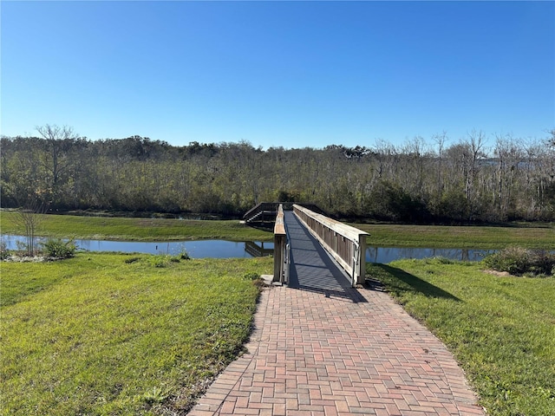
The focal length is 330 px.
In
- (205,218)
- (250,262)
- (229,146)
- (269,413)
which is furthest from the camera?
(229,146)

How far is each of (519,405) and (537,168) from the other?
158ft

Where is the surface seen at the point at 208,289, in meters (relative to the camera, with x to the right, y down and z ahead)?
(-1.38, 1.64, 6.54)

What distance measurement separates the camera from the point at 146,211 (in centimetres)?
3888

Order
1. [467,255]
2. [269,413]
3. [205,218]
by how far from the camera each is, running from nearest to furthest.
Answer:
[269,413], [467,255], [205,218]

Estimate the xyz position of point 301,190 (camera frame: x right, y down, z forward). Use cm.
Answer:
(299, -223, 4106)

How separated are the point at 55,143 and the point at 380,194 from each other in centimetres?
3952

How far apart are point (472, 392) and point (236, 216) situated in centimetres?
3486

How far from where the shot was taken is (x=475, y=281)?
32.6 ft

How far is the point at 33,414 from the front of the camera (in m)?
2.85

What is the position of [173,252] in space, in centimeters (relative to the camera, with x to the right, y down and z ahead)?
(-651, 278, 2039)

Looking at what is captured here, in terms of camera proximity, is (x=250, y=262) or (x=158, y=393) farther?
(x=250, y=262)

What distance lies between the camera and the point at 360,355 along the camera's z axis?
391cm

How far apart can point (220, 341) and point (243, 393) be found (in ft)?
3.58

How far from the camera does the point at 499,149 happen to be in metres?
41.9

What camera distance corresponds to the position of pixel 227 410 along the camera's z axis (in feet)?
9.33

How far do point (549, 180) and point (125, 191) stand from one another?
49953mm

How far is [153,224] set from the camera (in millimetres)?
29188

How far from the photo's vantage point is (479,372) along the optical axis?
139 inches

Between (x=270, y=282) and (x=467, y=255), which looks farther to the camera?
(x=467, y=255)

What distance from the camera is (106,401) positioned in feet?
9.60

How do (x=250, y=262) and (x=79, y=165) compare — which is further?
(x=79, y=165)

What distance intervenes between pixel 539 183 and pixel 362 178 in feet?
65.6
